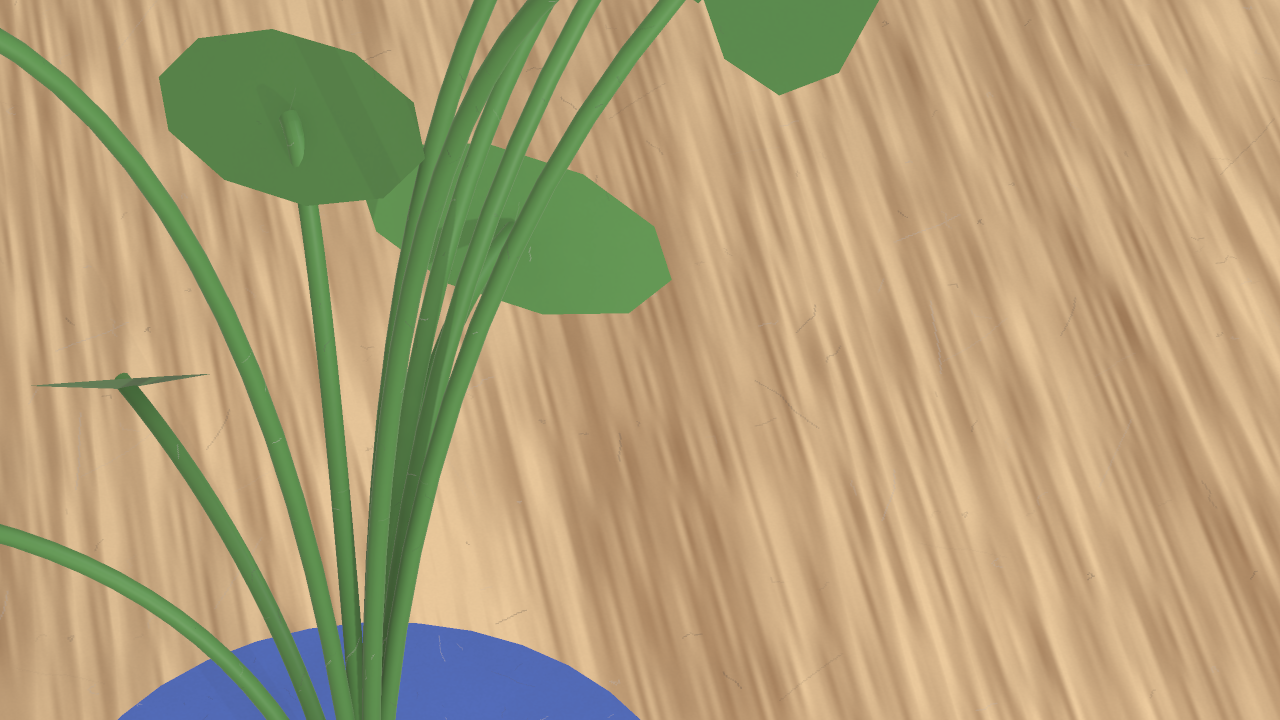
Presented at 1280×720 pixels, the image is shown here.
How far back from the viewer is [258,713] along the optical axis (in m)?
1.022

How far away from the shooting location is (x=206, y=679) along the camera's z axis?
1030mm

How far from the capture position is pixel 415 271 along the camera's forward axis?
0.863 meters

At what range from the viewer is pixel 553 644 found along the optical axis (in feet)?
3.984

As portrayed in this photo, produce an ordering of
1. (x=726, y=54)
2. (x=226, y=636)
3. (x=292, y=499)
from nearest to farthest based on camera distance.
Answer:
(x=726, y=54) < (x=292, y=499) < (x=226, y=636)

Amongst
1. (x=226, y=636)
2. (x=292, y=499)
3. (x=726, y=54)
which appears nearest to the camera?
(x=726, y=54)

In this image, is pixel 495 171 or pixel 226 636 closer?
pixel 495 171

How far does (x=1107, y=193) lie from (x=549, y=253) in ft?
1.425

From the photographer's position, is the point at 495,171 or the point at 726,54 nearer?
the point at 726,54

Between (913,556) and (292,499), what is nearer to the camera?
(292,499)

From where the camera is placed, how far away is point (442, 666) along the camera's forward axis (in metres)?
1.032

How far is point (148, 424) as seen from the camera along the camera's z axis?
39.46 inches

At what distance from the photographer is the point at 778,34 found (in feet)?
2.483

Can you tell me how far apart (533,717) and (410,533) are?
0.339 ft

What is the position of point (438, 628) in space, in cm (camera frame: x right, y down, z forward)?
(-4.6, 6.1, 104.1)

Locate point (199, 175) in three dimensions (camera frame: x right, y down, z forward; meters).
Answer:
(-0.130, -0.054, 1.357)

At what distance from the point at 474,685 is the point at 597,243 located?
0.132 metres

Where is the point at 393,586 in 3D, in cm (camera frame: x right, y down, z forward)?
(-5.1, 4.6, 94.5)

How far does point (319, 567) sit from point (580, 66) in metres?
0.489

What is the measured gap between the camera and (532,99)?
0.900 meters

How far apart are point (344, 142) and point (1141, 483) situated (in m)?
0.435

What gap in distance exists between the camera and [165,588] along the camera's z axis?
123.1cm

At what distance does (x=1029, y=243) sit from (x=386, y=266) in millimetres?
186
